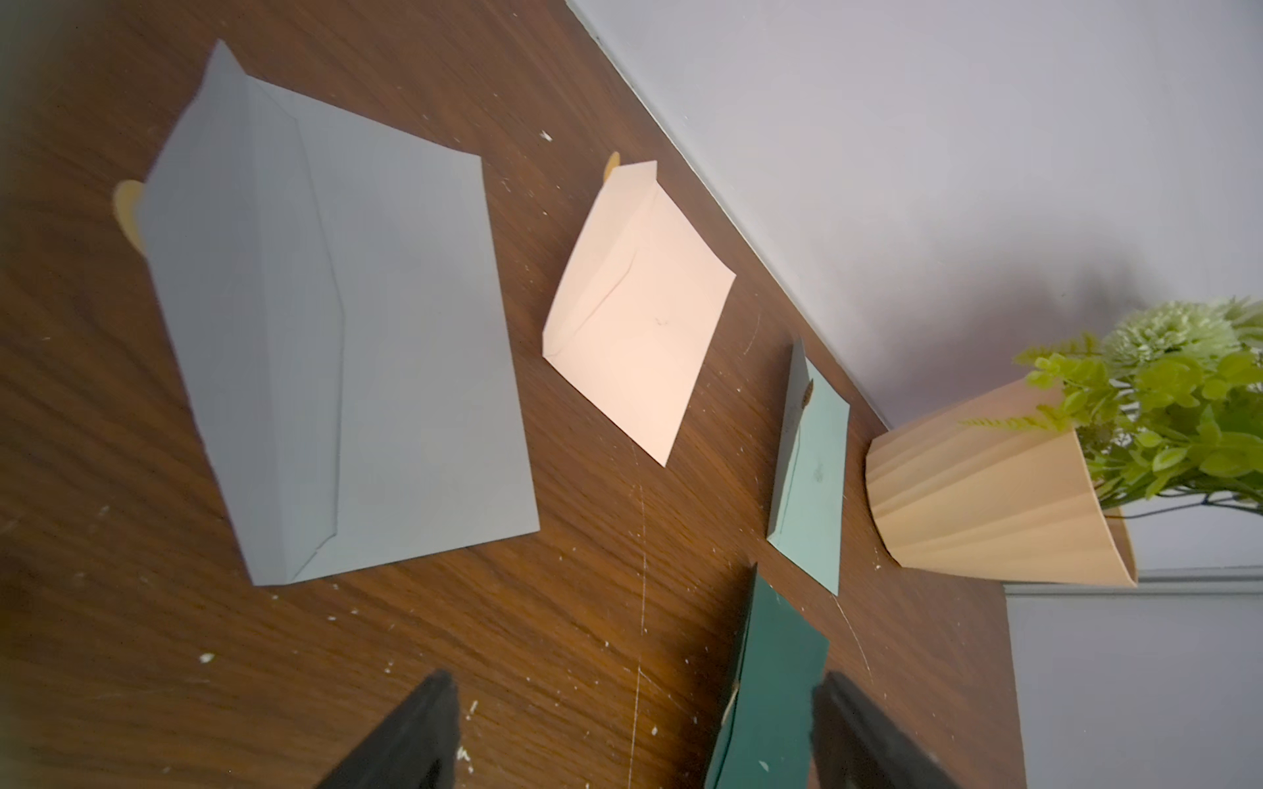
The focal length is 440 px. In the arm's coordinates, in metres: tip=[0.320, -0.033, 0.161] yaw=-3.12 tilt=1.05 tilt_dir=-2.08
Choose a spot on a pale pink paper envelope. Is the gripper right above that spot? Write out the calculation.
Pale pink paper envelope: pixel (642, 291)
Spot straight below the gripper: (420, 648)
Error right in the image ≈ 0.122 m
Error up in the image ≈ 0.229 m
Image right, in the arm's axes = (cos(yaw), sin(yaw)) = (cos(-3.12), sin(-3.12)) = (-1.000, -0.022)
Image up, in the arm's axes = (-sin(yaw), cos(yaw)) = (0.022, -1.000)
Move = error right · image right + error up · image up = 0.122 · (-1.000, -0.022) + 0.229 · (0.022, -1.000) = (-0.117, -0.232) m
Goal = tip + move = (0.320, -0.033) + (-0.117, -0.232) = (0.203, -0.265) m
Distance to move = √((-0.117)² + (-0.232)²) = 0.260 m
Lined up (within 0.02 m)? 0.260 ≥ 0.02, so no
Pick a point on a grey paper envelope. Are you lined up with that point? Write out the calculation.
Grey paper envelope: pixel (313, 220)
Spot straight below the gripper: (420, 648)
Error right in the image ≈ -0.078 m
Error up in the image ≈ 0.177 m
Image right, in the arm's axes = (cos(yaw), sin(yaw)) = (cos(-3.12), sin(-3.12)) = (-1.000, -0.022)
Image up, in the arm's axes = (-sin(yaw), cos(yaw)) = (0.022, -1.000)
Move = error right · image right + error up · image up = -0.078 · (-1.000, -0.022) + 0.177 · (0.022, -1.000) = (0.082, -0.175) m
Goal = tip + move = (0.320, -0.033) + (0.082, -0.175) = (0.402, -0.208) m
Distance to move = √(0.082² + (-0.175)²) = 0.193 m
Lined up (within 0.02 m)? 0.193 ≥ 0.02, so no
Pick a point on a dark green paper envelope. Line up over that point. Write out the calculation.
Dark green paper envelope: pixel (760, 754)
Spot straight below the gripper: (420, 648)
Error right in the image ≈ 0.224 m
Error up in the image ≈ -0.070 m
Image right, in the arm's axes = (cos(yaw), sin(yaw)) = (cos(-3.12), sin(-3.12)) = (-1.000, -0.022)
Image up, in the arm's axes = (-sin(yaw), cos(yaw)) = (0.022, -1.000)
Move = error right · image right + error up · image up = 0.224 · (-1.000, -0.022) + (-0.070) · (0.022, -1.000) = (-0.226, 0.065) m
Goal = tip + move = (0.320, -0.033) + (-0.226, 0.065) = (0.094, 0.032) m
Distance to move = √((-0.226)² + 0.065²) = 0.235 m
Lined up already (within 0.02 m)? 0.235 ≥ 0.02, so no
